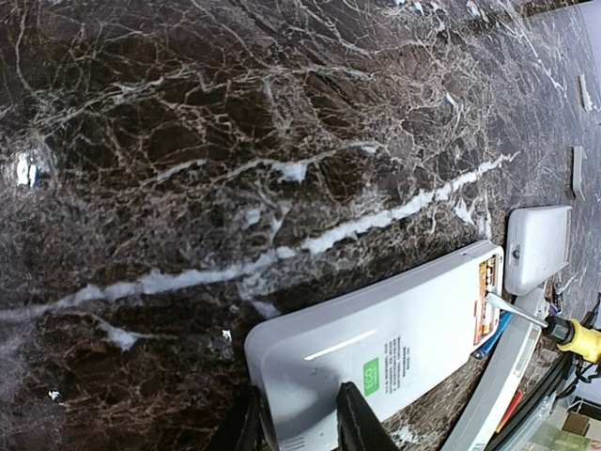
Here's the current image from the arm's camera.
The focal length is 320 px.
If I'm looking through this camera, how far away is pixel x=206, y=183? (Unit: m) 0.086 meters
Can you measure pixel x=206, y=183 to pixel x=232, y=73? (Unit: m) 0.034 meters
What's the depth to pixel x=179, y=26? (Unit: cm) 7.7 centimeters
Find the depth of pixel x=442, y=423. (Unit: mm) 162 millimeters
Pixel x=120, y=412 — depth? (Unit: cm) 7.8 centimeters
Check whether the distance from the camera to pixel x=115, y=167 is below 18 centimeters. Yes
